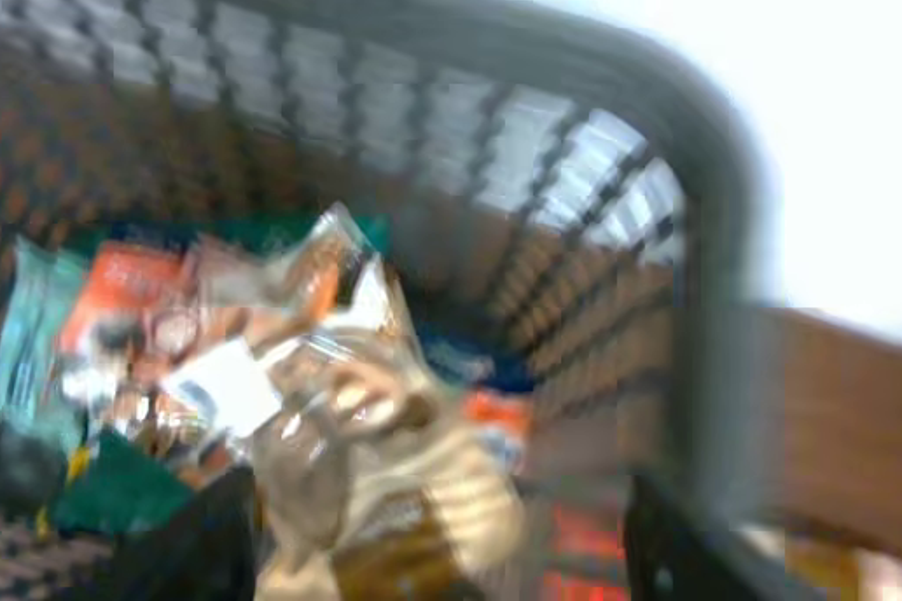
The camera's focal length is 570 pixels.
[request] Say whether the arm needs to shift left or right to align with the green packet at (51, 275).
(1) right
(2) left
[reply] (2)
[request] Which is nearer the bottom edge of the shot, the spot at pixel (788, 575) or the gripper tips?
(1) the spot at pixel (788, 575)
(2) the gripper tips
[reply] (1)
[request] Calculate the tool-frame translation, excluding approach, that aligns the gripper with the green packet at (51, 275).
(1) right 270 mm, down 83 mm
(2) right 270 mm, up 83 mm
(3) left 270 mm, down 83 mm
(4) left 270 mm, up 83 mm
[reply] (3)
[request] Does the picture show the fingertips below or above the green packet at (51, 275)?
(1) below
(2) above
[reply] (1)
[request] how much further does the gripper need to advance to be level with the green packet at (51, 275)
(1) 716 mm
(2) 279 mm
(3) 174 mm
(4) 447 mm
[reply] (2)
